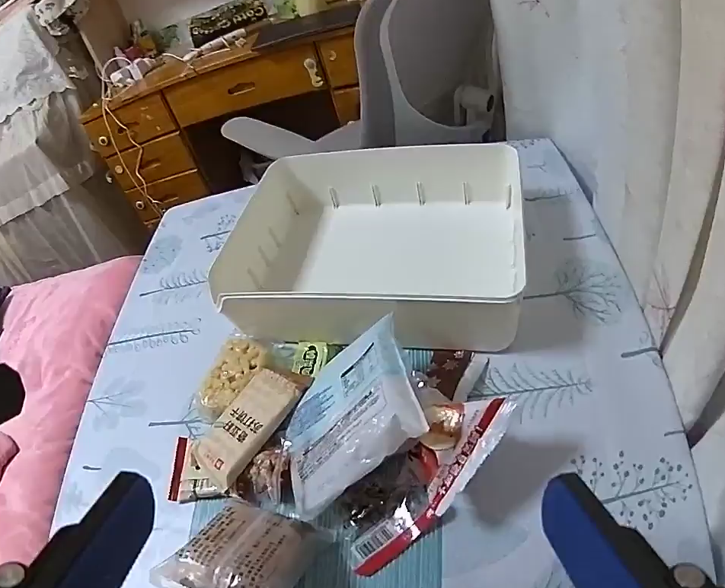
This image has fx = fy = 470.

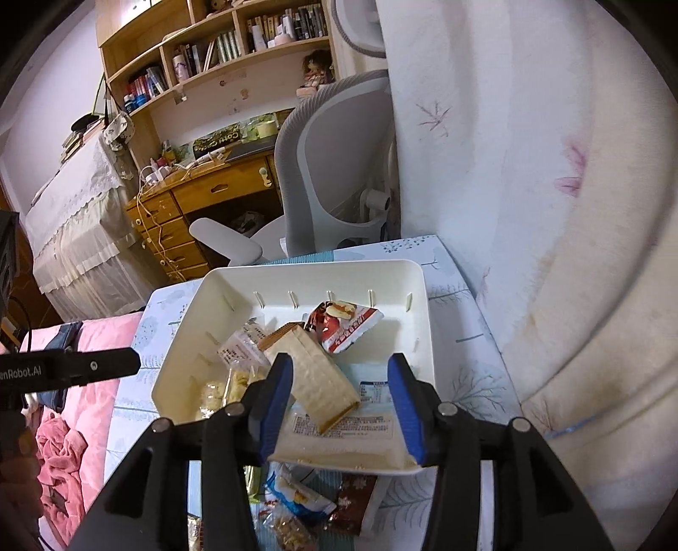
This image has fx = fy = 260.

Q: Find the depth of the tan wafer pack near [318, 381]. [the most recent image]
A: 10.7 inches
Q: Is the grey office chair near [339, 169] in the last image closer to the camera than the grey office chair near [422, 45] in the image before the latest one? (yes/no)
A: yes
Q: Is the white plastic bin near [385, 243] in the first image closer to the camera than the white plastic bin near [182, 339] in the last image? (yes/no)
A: no
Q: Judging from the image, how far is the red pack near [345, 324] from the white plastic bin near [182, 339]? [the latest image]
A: 8.8 inches
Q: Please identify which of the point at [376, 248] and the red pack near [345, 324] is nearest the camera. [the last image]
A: the red pack near [345, 324]
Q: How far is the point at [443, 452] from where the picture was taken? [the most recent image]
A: 2.5 inches
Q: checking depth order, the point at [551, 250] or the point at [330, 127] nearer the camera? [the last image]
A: the point at [551, 250]
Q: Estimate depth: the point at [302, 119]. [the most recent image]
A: 11.6 inches
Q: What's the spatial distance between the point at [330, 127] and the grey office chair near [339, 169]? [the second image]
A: 4.9 inches
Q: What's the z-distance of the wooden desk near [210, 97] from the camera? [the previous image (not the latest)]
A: 49.8 inches
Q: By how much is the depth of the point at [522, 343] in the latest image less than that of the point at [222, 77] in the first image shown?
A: 38.5 inches
